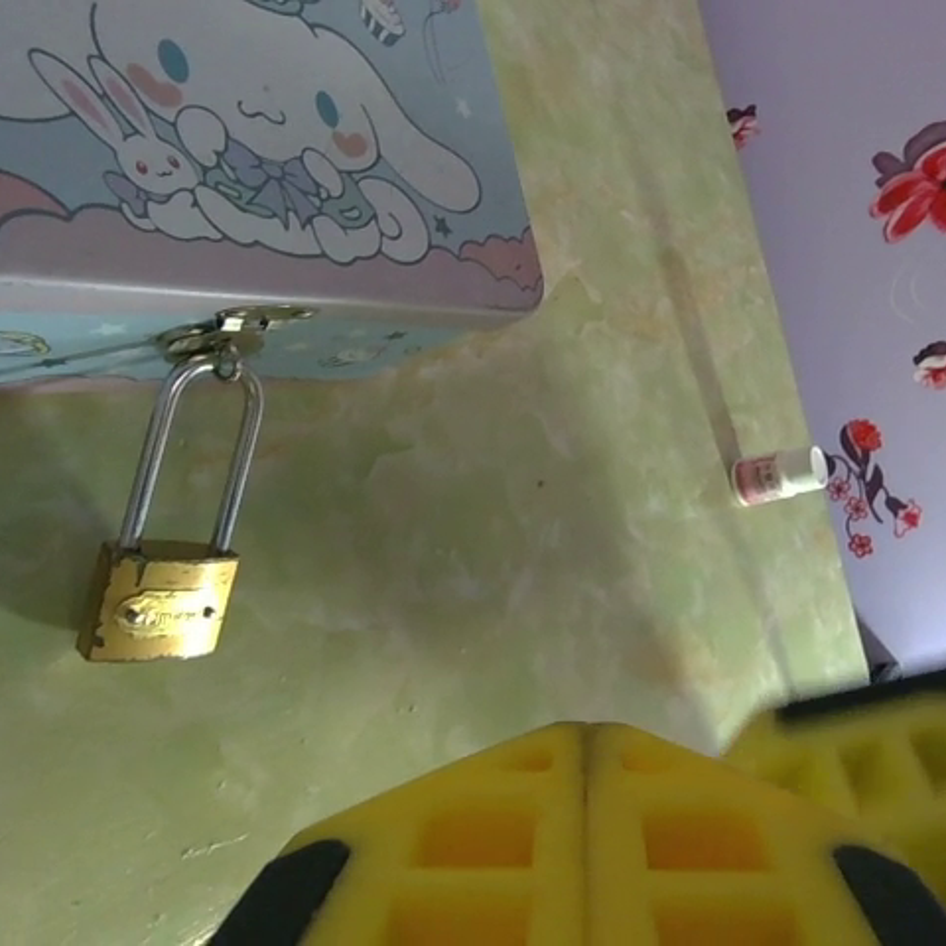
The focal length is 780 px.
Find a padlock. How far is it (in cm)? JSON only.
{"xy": [158, 592], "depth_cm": 17.4}
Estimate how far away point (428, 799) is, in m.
0.071
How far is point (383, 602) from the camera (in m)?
0.247
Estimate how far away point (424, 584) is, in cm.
26.2
